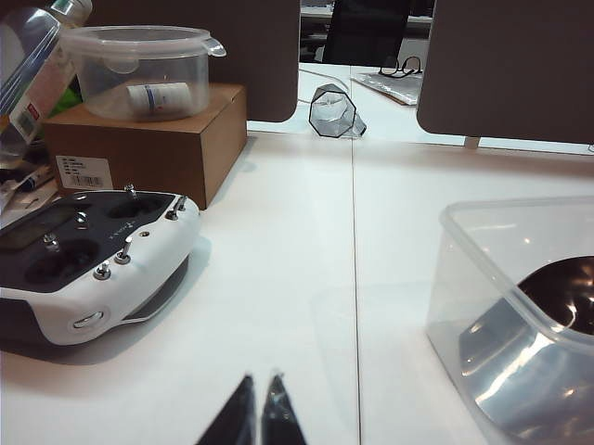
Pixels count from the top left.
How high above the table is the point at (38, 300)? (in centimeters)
5.9 cm
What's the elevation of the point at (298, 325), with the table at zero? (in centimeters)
0.0 cm
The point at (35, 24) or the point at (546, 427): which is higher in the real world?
the point at (35, 24)
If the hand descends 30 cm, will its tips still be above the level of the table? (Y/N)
N
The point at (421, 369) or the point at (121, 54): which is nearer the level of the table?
the point at (421, 369)
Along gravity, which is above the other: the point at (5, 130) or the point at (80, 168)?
the point at (5, 130)
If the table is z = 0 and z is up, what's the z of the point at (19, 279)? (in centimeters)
5.9 cm
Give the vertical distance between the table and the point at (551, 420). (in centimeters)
2.6 cm
